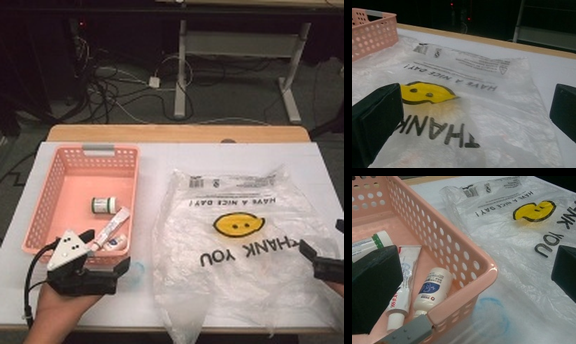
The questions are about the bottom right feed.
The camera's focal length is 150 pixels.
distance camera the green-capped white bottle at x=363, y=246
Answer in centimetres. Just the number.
18.8
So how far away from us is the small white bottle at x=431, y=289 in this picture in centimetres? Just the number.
15.9
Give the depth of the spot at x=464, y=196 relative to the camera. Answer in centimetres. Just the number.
32.0
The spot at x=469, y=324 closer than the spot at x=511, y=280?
yes
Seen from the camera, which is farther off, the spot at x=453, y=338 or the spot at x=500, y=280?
spot at x=500, y=280
